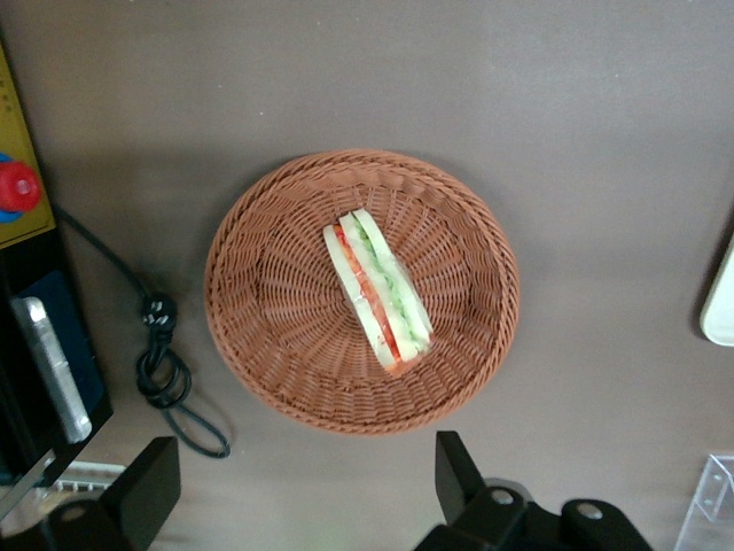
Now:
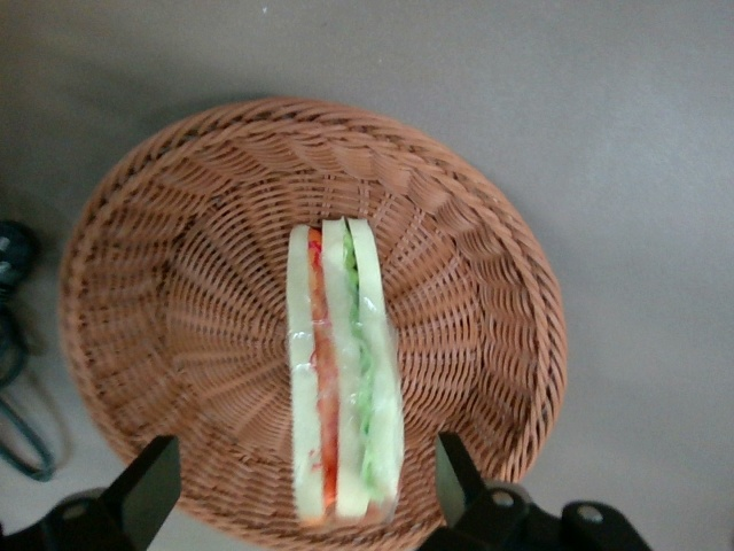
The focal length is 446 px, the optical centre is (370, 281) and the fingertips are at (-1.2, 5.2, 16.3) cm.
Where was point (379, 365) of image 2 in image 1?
[398, 282]
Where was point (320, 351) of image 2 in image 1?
[364, 288]
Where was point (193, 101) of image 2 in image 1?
[238, 179]
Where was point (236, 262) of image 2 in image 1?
[297, 263]
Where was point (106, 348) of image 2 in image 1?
[241, 343]
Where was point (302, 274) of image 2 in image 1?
[338, 252]
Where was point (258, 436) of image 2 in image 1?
[349, 371]
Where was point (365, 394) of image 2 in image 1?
[395, 298]
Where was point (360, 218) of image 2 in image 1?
[359, 208]
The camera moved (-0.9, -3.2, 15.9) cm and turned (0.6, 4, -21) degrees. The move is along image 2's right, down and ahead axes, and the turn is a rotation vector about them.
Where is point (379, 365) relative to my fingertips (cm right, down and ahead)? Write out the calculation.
Same point in image 1: (398, 282)
Lens distortion: small
With the camera's turn undone = (398, 282) rotated by (-0.6, -4, 21) degrees = (364, 291)
Disparity in y = 291 − 365 = -74 px
Pixels from centre = 291 − 281 = 10 px
Depth = (focal length × move down − pixels from centre × move ahead) / disparity = (446 × (-3.2) − 10 × 15.9) / (-74) = (-1427.2 − 159) / (-74) = -1586.2 / (-74) = 21.4 cm
Right of the camera = (x − centre x) × depth / focal length = (379 − 370) × 21.4 / 446 = 0.4 cm
Down from the camera = (y − centre y) × depth / focal length = (365 − 281) × 21.4 / 446 = 4.0 cm
From the fingertips = (right, down, depth) − fingertips = (0.4, 4.0, 21.4) − (-1.2, 5.2, 16.3) = (1.6, -1.2, 5.1) cm
Is that point where the fingertips would close? no
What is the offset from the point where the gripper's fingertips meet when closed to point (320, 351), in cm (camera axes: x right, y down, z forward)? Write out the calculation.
Same point in image 1: (364, 288)
Lens distortion: small
With the camera's turn undone = (364, 288) rotated by (-0.6, -4, 21) degrees = (330, 284)
Disparity in y = 284 − 351 = -67 px
Pixels from centre = 284 − 281 = 3 px
Depth = (focal length × move down − pixels from centre × move ahead) / disparity = (446 × (-3.2) − 3 × 15.9) / (-67) = (-1427.2 − 47.7) / (-67) = -1474.9 / (-67) = 22.0 cm
Right of the camera = (x − centre x) × depth / focal length = (320 − 370) × 22.0 / 446 = -2.5 cm
Down from the camera = (y − centre y) × depth / focal length = (351 − 281) × 22.0 / 446 = 3.5 cm
From the fingertips = (right, down, depth) − fingertips = (-2.5, 3.5, 22.0) − (-1.2, 5.2, 16.3) = (-1.3, -1.7, 5.7) cm
Is that point where the fingertips would close? no
